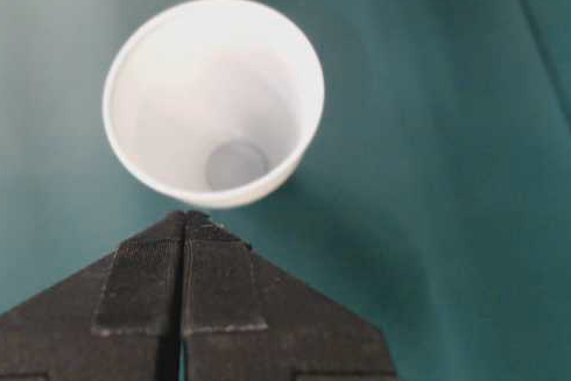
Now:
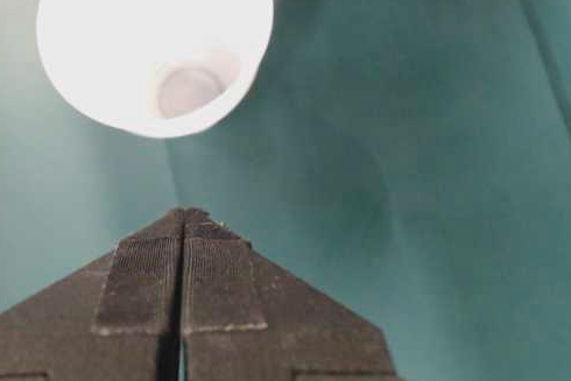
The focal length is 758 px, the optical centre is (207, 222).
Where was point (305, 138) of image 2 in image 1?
[347, 214]
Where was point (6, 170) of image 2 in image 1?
[59, 234]
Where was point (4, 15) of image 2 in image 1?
[65, 90]
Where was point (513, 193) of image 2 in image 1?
[548, 276]
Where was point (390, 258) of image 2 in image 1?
[428, 333]
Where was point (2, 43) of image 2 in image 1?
[62, 115]
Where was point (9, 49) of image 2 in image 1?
[69, 121]
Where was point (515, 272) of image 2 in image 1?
[551, 352]
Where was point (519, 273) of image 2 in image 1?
[554, 353]
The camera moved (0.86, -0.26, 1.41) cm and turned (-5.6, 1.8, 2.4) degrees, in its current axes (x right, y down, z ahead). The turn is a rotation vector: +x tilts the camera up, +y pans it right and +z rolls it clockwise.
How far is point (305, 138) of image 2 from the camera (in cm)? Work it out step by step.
In image 1: (347, 214)
Lens distortion: small
With the camera's turn undone = (347, 214) rotated by (5.6, -1.8, -2.4) degrees = (321, 134)
Shift in x = 321 - 305 = 16 px
Pixels from centre = 321 - 207 = 114 px
Depth = (focal length * move right - pixels from centre * move ahead) / shift = (758 * 0.86 - 114 * 1.41) / 16 = (651.88 - 160.74) / 16 = 491.14 / 16 = 30.7 cm
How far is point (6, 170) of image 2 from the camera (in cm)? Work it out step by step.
In image 1: (59, 234)
Lens distortion: small
With the camera's turn undone = (59, 234) rotated by (5.6, -1.8, -2.4) degrees = (33, 166)
Shift in x = 33 - 6 = 27 px
Pixels from centre = 33 - 207 = -174 px
Depth = (focal length * move right - pixels from centre * move ahead) / shift = (758 * 0.86 - (-174) * 1.41) / 27 = (651.88 - (-245.34)) / 27 = 897.22 / 27 = 33.2 cm
